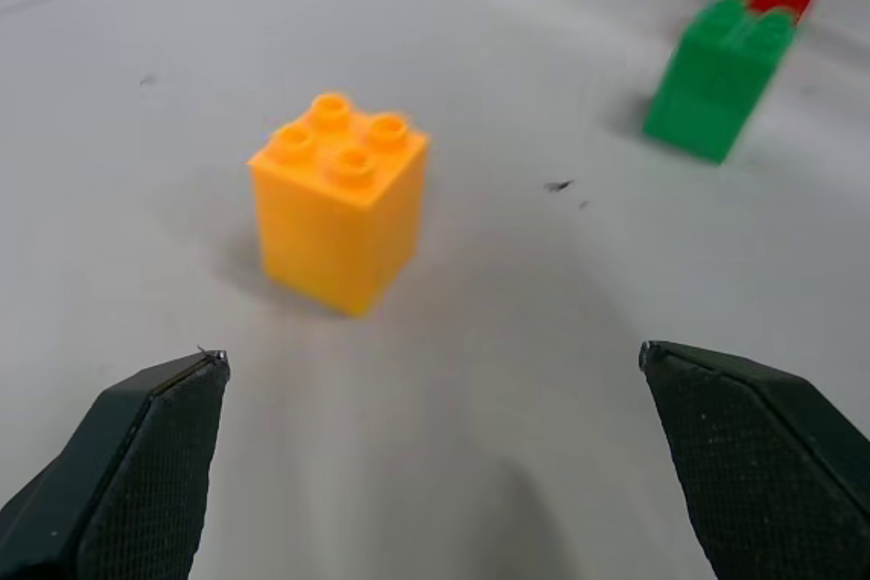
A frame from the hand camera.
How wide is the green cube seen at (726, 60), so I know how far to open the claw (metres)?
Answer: 0.030 m
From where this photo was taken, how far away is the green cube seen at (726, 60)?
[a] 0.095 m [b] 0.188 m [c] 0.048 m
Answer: b
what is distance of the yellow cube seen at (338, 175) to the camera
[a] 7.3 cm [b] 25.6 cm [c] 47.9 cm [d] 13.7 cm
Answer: d
